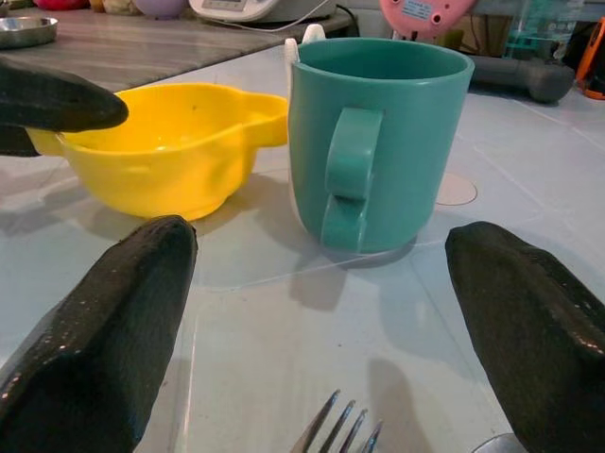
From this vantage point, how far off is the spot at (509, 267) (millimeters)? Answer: 73 millimeters
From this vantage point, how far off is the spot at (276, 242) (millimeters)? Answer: 205 millimeters
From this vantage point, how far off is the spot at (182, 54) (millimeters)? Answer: 592 millimeters
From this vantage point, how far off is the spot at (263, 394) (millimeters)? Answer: 133 millimeters
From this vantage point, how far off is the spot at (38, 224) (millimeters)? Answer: 218 millimeters
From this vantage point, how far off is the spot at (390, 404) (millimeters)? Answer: 131 millimeters
